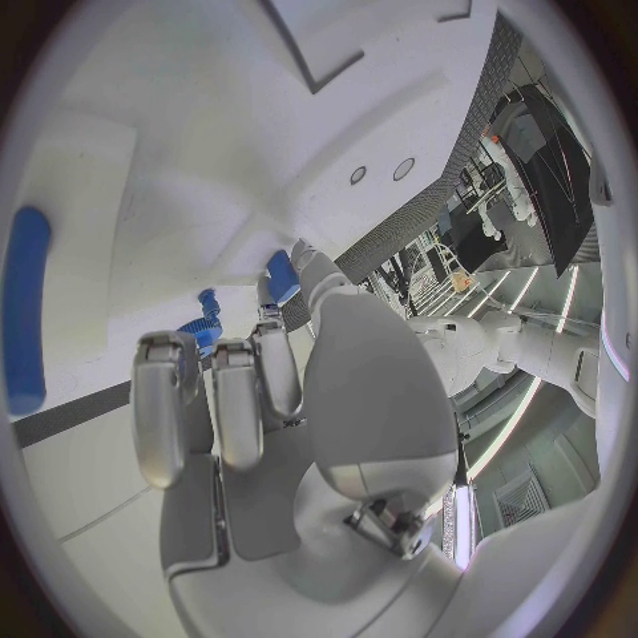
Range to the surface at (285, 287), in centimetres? Roughly 12.8 centimetres from the viewpoint.
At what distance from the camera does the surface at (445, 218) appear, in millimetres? 1591 millimetres from the camera.
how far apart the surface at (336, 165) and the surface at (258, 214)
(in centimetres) Approximately 4.9 centimetres.
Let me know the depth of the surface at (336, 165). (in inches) 3.4 inches.
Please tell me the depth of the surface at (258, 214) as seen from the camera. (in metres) Depth: 0.091 metres.
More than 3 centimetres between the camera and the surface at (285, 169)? Yes
